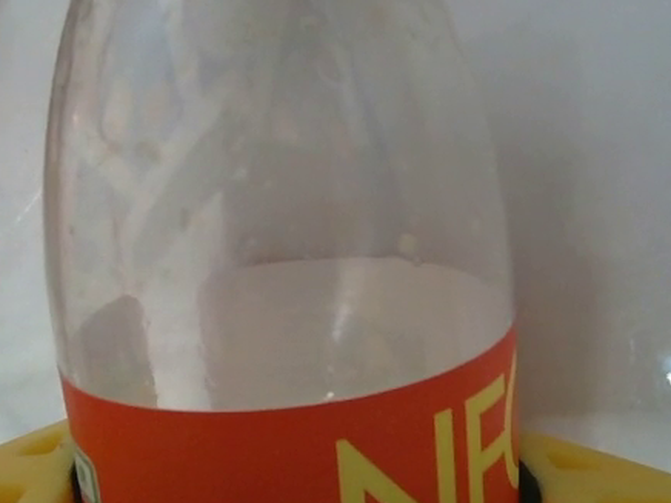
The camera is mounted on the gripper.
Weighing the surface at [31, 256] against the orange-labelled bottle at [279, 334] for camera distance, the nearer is the orange-labelled bottle at [279, 334].
